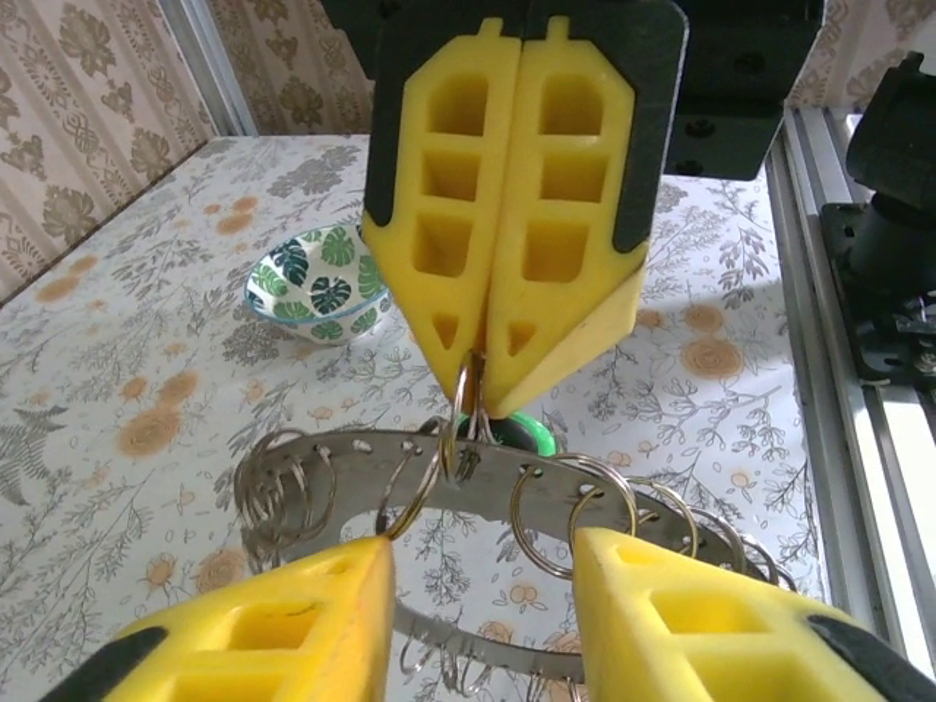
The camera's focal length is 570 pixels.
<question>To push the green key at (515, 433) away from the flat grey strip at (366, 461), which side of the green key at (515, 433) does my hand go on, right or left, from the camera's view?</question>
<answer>left</answer>
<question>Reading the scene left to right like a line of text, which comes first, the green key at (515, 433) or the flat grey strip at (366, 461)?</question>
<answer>the flat grey strip</answer>
